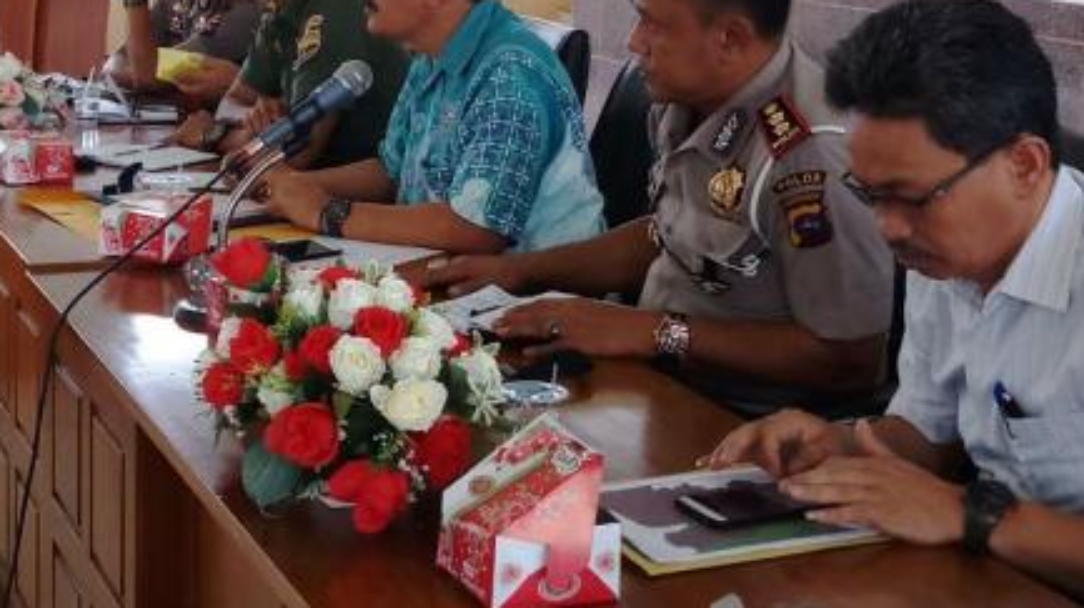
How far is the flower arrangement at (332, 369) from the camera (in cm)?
153.8
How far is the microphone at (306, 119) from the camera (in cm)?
222.3
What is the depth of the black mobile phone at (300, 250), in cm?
250.3
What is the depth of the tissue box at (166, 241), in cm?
248.6
